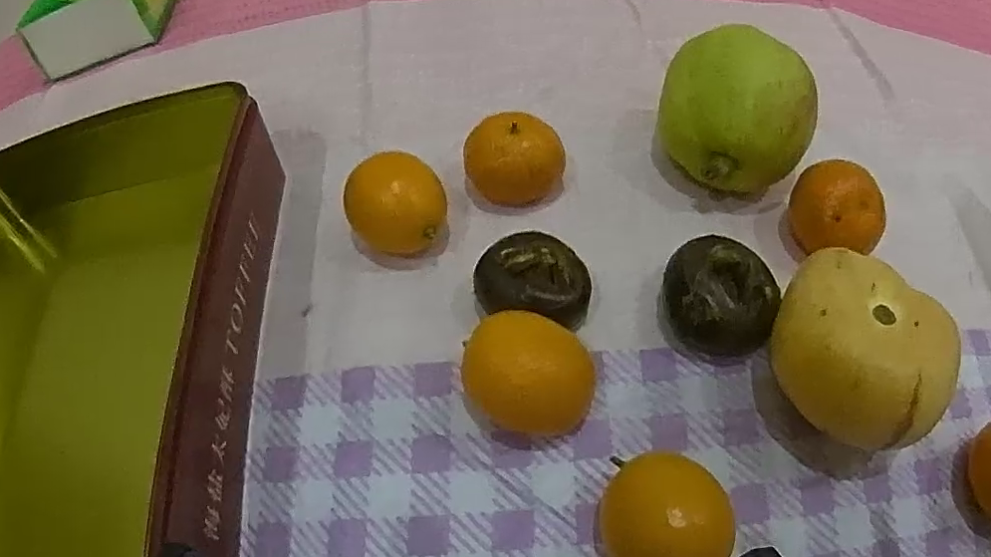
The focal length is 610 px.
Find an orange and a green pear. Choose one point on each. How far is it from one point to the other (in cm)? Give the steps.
Orange: at (528, 373), depth ~ 17.0 cm
Green pear: at (739, 103), depth ~ 18.9 cm
Offset in the image plane ~ 12.6 cm
Depth offset = 18.9 - 17.0 = 1.9 cm
Straight-line distance = sqrt(offset in the image plane**2 + depth offset**2) = sqrt(12.6**2 + 1.9**2) = 12.7 cm
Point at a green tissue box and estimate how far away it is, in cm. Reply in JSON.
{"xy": [108, 4], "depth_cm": 29.4}
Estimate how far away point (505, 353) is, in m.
0.172
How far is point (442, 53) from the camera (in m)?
0.286
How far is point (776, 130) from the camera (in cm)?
19.0
